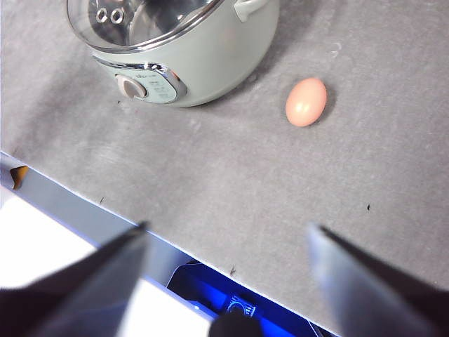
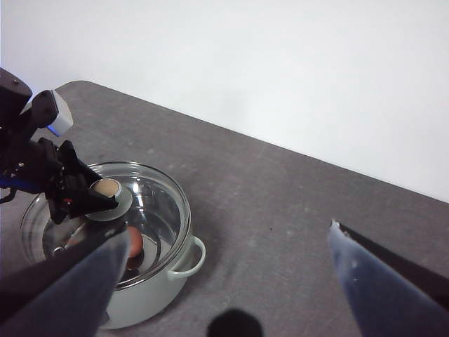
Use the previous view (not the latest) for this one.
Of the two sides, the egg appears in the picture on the right.
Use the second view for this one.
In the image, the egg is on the left.
